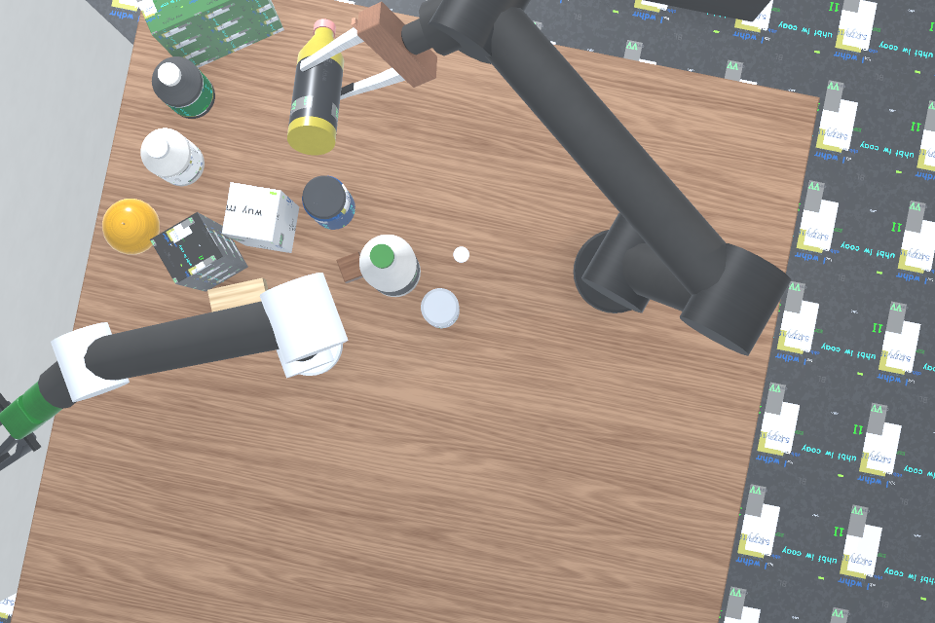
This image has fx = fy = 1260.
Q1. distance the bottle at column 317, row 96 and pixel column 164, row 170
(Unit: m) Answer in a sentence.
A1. The 3D distance between the bottle at column 317, row 96 and pixel column 164, row 170 comes to 0.28 m.

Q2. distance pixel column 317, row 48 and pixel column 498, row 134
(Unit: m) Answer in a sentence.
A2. The 3D distance between pixel column 317, row 48 and pixel column 498, row 134 comes to 0.34 m.

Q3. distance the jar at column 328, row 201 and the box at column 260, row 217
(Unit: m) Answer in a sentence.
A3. The 3D distance between the jar at column 328, row 201 and the box at column 260, row 217 comes to 0.10 m.

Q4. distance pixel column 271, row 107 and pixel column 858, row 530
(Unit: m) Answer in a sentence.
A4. The 3D distance between pixel column 271, row 107 and pixel column 858, row 530 comes to 1.54 m.

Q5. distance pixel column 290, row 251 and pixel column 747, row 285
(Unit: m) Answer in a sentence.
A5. The 3D distance between pixel column 290, row 251 and pixel column 747, row 285 comes to 0.72 m.

